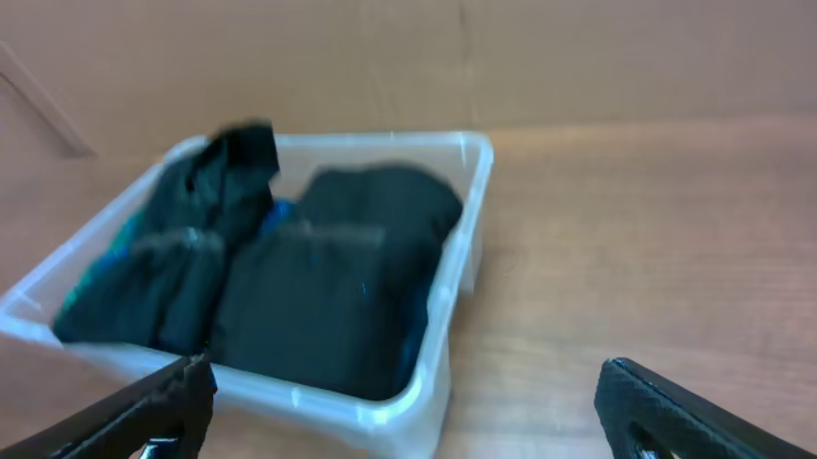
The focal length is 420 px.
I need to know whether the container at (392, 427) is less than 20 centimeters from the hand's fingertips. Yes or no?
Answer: yes
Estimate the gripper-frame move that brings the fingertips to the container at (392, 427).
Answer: left: 0.7 centimeters; down: 11.9 centimeters; forward: 8.5 centimeters
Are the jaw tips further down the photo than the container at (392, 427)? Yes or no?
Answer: no
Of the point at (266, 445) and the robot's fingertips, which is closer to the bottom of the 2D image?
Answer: the point at (266, 445)
